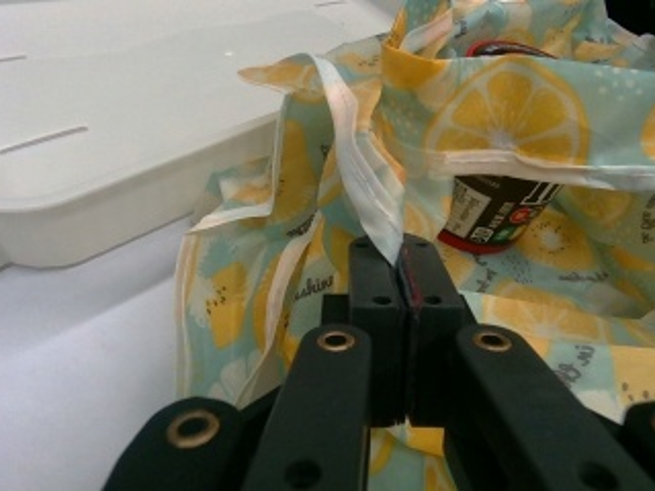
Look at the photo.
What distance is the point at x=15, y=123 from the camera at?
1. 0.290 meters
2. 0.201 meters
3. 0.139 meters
2
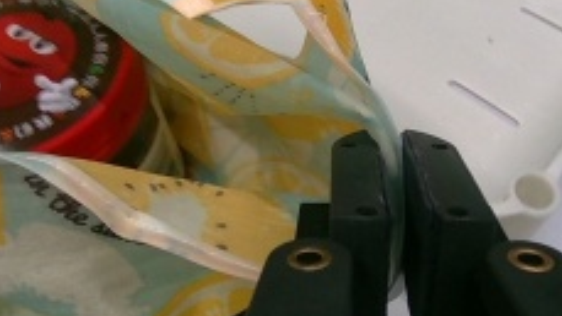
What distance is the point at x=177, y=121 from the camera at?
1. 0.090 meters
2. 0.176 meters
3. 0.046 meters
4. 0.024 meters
2
